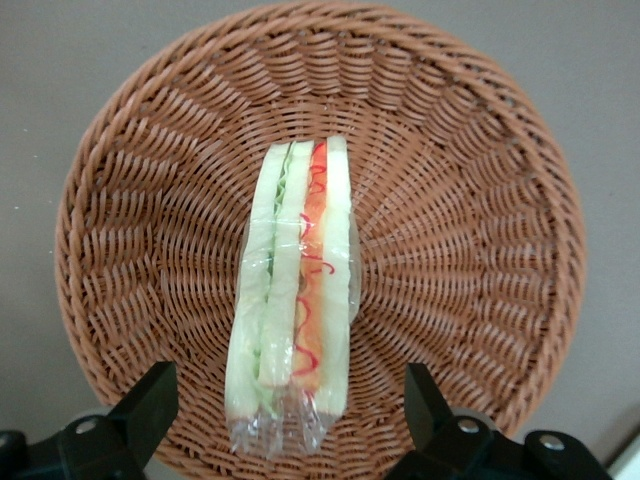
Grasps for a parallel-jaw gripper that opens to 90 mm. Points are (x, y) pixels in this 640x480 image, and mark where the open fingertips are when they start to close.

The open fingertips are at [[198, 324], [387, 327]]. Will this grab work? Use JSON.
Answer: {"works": true}

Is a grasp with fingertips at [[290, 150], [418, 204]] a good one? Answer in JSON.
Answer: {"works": false, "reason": "slips"}

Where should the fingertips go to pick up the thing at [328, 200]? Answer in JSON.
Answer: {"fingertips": [[195, 319], [391, 311]]}

